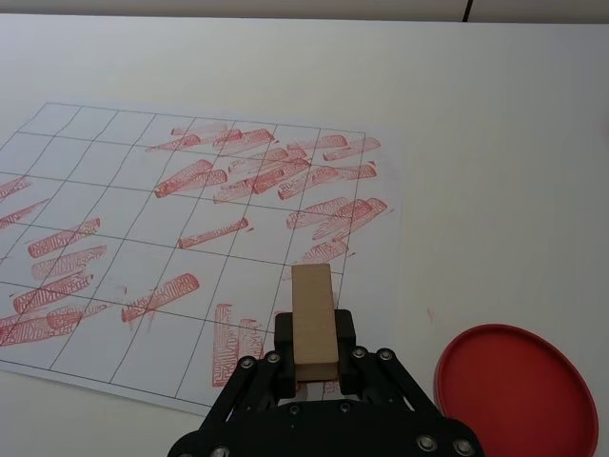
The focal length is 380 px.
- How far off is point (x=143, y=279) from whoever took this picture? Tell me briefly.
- The camera is 21.1 centimeters from point (x=143, y=279).
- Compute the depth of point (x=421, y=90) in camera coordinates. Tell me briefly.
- Point (x=421, y=90) sits about 29.0 centimeters away.
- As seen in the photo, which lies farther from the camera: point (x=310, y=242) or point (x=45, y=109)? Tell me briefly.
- Probably point (x=45, y=109).
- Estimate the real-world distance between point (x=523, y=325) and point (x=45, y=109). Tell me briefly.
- That's roughly 36.4 centimeters.
